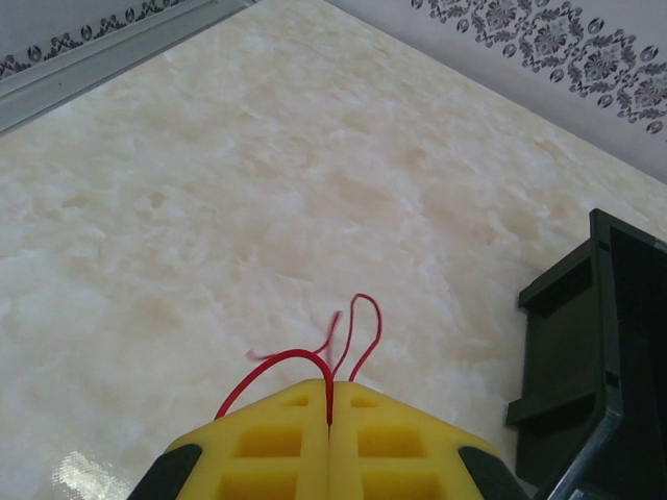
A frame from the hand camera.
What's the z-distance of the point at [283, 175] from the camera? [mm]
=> 316 mm.
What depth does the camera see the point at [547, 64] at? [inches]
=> 17.8 in.
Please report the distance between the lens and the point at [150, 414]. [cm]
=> 20.0 cm.
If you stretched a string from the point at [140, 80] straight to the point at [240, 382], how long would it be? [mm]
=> 263 mm.
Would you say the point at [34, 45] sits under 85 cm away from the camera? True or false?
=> True.
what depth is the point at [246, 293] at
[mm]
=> 251 mm.
